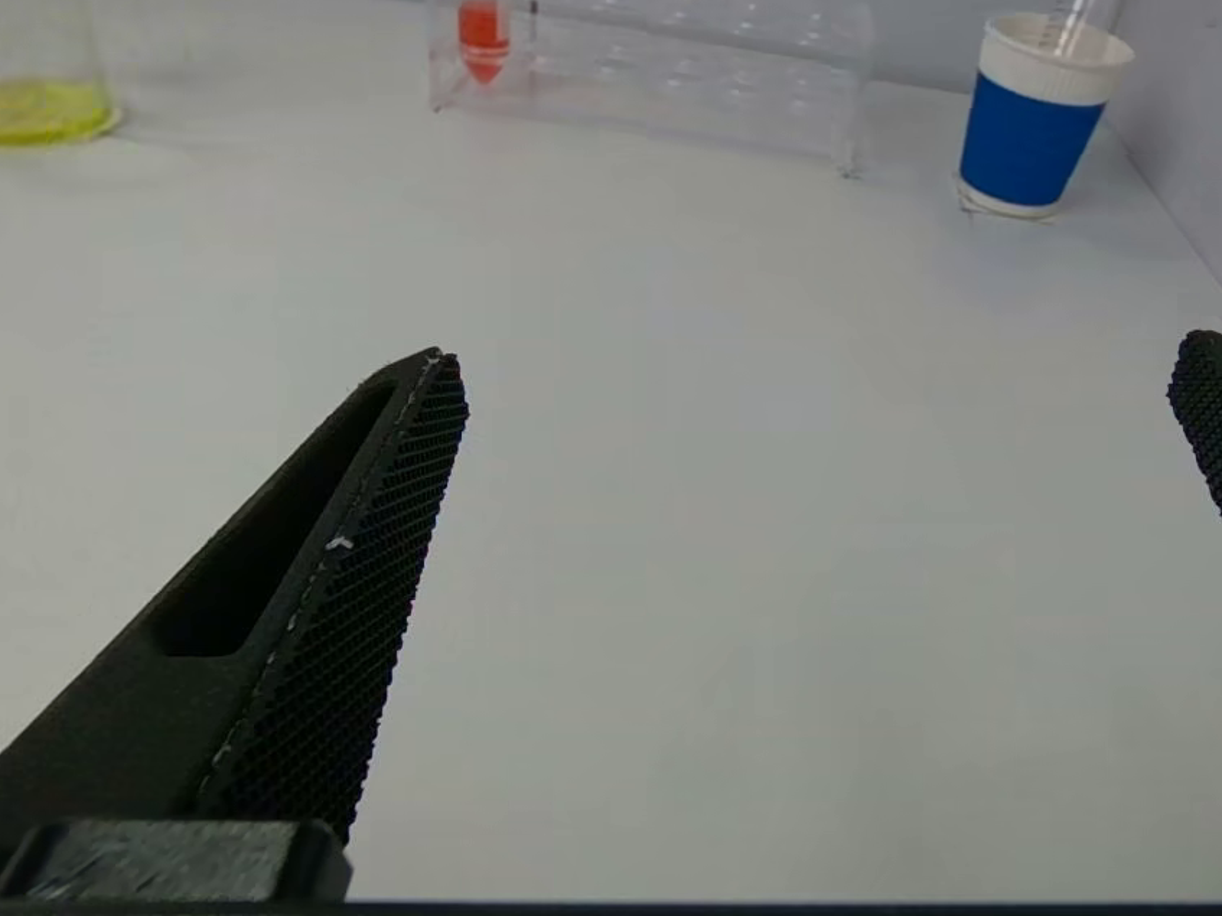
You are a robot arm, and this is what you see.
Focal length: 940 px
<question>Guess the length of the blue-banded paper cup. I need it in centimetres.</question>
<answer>10.0 cm</answer>
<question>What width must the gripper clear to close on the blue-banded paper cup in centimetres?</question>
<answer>6.4 cm</answer>
